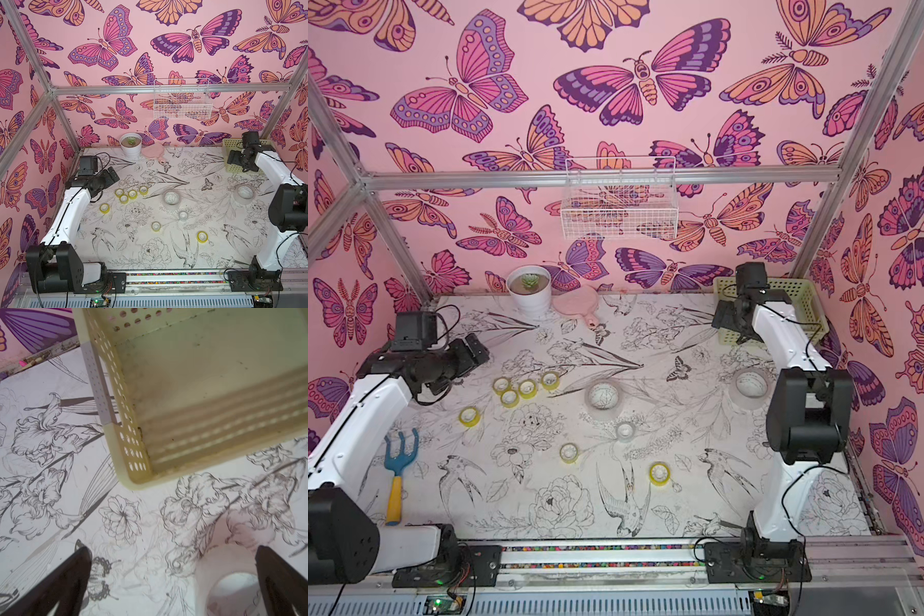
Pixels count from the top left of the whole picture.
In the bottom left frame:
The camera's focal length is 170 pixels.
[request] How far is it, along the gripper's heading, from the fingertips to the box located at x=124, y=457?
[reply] 3.2 in
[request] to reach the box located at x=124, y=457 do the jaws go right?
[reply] Nope
